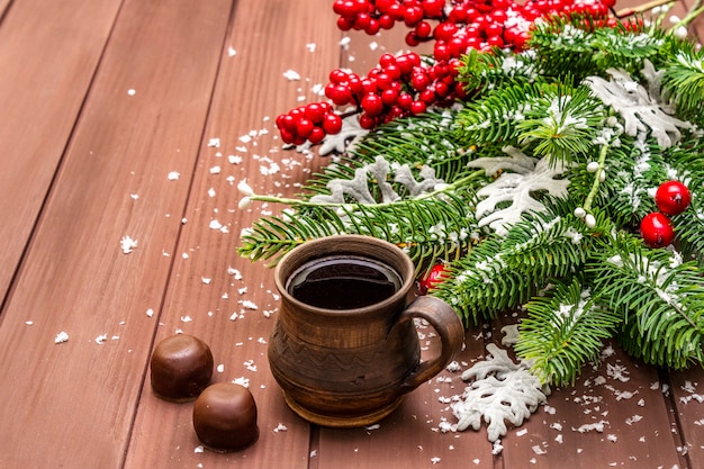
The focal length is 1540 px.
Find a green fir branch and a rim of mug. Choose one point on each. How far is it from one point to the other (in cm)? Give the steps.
Green fir branch: pixel (517, 263), depth ≈ 87.7 cm
Rim of mug: pixel (351, 238), depth ≈ 86.2 cm
Difference across the image ≈ 9.6 cm
Depth difference = 87.7 - 86.2 = 1.5 cm
Distance = √(difference across the image² + depth difference²) = √(9.6² + 1.5²) = 9.7 cm
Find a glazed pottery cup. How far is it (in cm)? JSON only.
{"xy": [352, 330], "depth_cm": 81.8}
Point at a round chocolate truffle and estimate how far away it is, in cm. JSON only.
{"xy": [181, 368], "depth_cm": 86.5}
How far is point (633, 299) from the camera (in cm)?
87.8
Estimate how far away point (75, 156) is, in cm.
109.2
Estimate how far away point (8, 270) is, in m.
0.977
